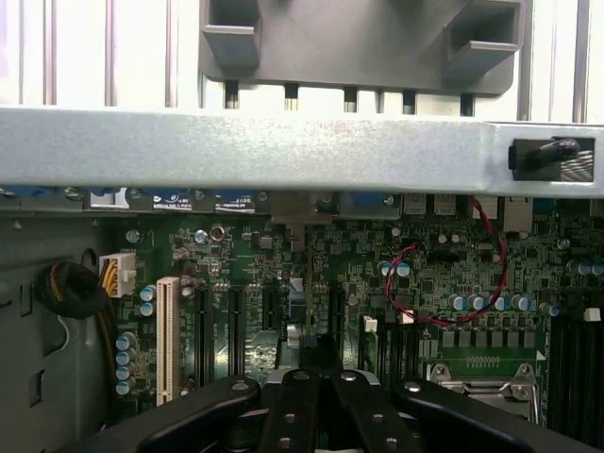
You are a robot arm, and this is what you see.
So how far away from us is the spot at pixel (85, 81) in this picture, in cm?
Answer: 24.0 centimeters.
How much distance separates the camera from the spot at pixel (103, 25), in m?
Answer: 0.240 meters.
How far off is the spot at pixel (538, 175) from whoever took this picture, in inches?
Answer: 3.2 inches.
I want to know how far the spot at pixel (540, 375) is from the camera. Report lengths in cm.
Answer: 23.7 centimeters.
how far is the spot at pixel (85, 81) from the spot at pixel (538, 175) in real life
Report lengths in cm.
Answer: 26.4 centimeters.
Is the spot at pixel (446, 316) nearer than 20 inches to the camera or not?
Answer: Yep.
